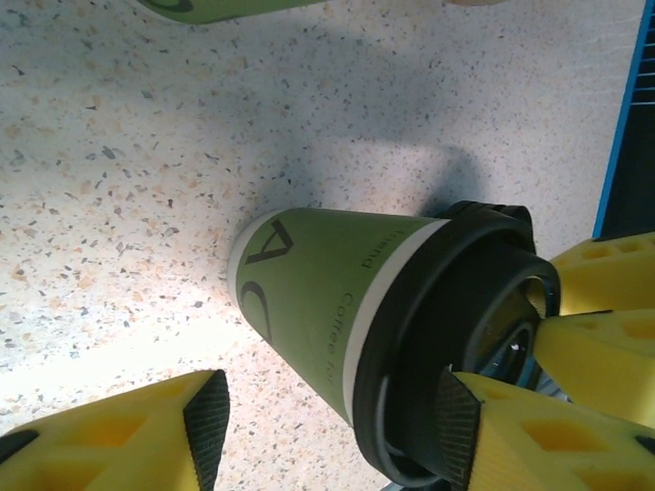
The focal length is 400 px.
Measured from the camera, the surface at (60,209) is 140 millimeters away.
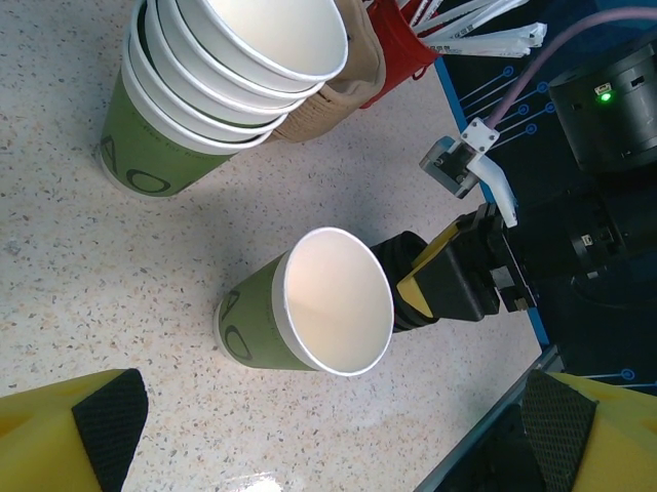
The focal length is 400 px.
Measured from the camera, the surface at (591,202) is 249 millimeters away.
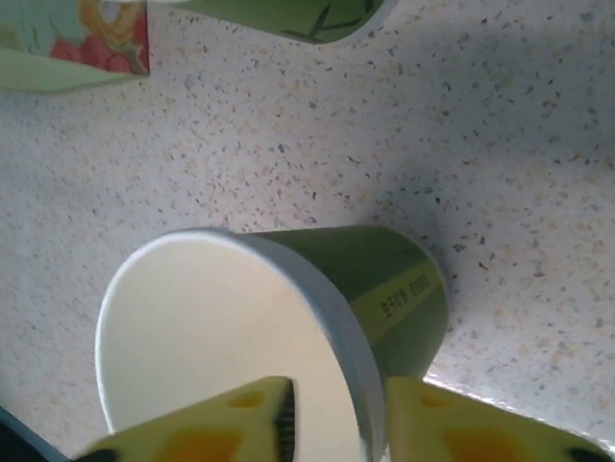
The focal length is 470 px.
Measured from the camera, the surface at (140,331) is 139 millimeters away.
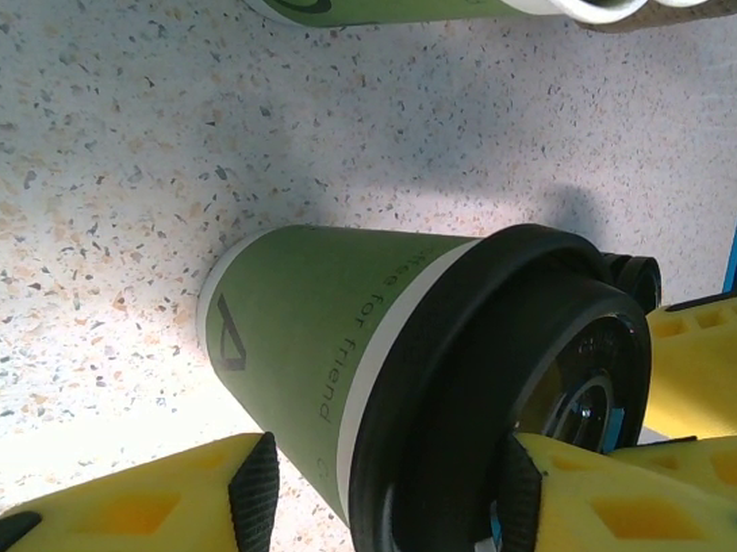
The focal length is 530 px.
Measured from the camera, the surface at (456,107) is 239 millimeters away.
